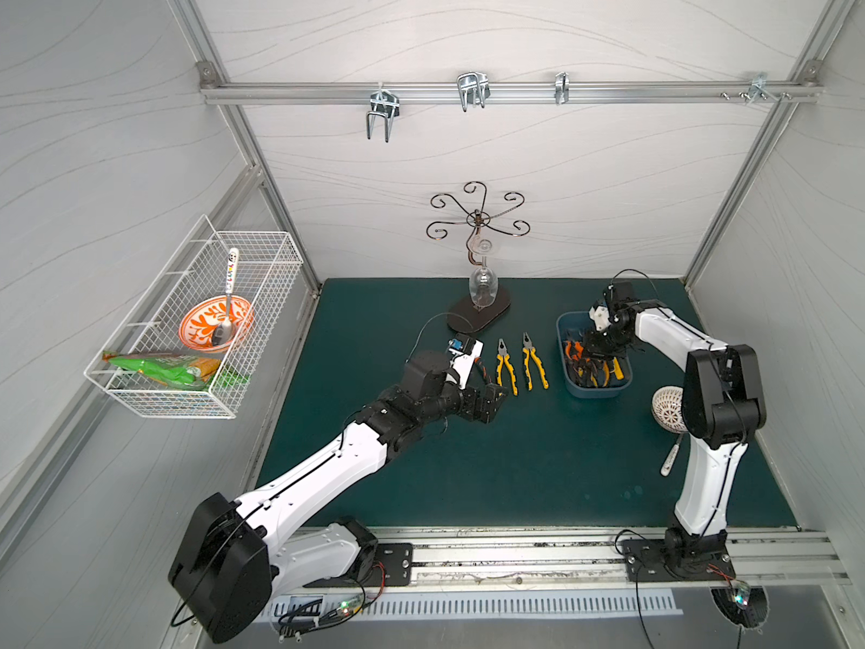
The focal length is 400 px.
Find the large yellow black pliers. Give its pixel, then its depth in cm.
(529, 350), 106.2 cm
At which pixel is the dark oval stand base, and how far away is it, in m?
(462, 316), 1.126 m
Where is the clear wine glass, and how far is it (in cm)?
(483, 285), 99.4 cm
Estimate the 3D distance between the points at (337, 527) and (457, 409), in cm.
27.0
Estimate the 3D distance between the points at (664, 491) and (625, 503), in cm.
9.0
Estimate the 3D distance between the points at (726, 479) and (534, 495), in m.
0.382
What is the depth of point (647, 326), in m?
0.712
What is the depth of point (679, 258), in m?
1.228
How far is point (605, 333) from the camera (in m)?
0.882
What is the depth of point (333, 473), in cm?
49.1
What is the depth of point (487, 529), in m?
0.821
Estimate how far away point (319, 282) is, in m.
1.265
